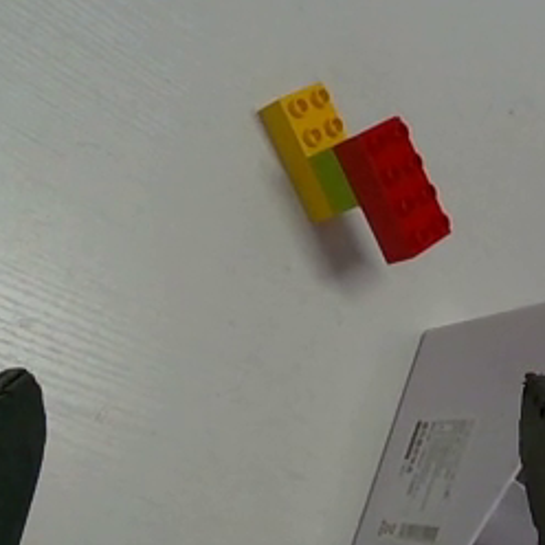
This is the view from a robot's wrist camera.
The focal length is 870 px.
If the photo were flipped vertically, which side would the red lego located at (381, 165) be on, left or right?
right

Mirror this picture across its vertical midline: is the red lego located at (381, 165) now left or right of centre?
left

